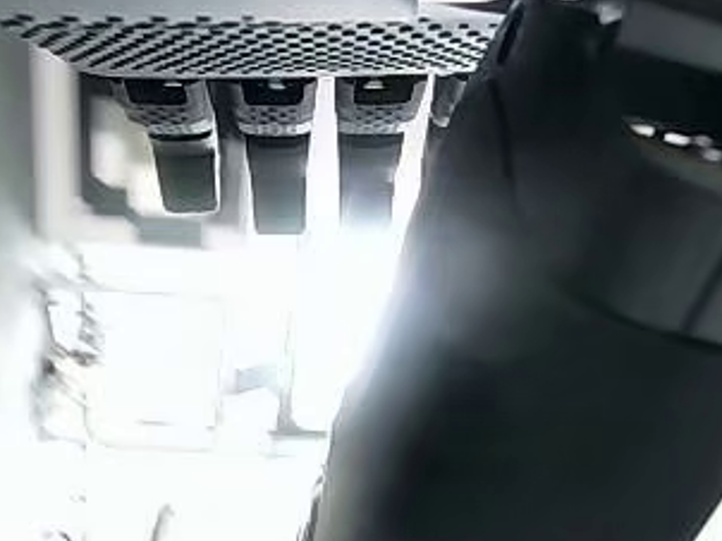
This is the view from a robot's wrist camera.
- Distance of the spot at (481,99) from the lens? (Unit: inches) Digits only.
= 2.6
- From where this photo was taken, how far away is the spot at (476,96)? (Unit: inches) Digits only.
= 2.6
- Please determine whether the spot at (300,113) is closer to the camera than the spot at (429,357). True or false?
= false
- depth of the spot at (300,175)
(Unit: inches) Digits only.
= 7.3
